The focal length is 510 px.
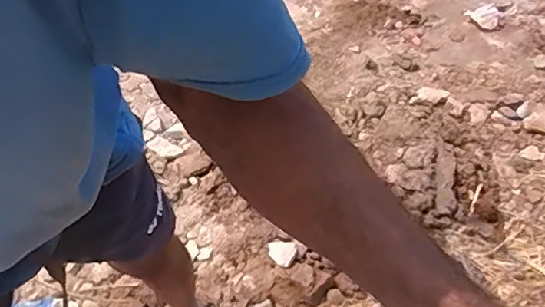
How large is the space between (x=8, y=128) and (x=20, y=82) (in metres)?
0.028

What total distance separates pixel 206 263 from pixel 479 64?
111.0 cm

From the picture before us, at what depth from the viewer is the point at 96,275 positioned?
131.9 centimetres

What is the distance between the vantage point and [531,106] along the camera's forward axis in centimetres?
157.9

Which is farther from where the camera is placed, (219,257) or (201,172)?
(201,172)

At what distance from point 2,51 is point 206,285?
1.155 m

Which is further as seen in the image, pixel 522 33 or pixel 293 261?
pixel 522 33

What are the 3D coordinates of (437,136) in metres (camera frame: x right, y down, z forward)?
(0.491, -0.049, 1.517)

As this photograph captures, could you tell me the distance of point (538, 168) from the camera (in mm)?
1479

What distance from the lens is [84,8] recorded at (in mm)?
210

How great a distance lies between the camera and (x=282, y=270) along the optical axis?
128.6 cm

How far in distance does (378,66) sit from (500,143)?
1.498ft

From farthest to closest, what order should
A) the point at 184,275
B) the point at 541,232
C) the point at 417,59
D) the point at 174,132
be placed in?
1. the point at 417,59
2. the point at 174,132
3. the point at 541,232
4. the point at 184,275

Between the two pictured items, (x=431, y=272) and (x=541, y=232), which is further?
(x=541, y=232)

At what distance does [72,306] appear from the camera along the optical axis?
1280 mm

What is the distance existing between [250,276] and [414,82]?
2.785ft

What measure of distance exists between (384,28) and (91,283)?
1264 mm

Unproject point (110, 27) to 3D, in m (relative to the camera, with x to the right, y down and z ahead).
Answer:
(-0.069, -0.054, 0.219)

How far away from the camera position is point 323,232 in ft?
0.978

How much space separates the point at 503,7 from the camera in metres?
1.880

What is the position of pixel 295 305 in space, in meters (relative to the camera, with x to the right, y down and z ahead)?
(0.055, 0.370, 1.247)

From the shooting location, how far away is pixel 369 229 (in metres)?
0.281

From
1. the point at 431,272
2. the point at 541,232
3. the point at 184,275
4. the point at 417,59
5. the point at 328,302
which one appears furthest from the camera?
the point at 417,59
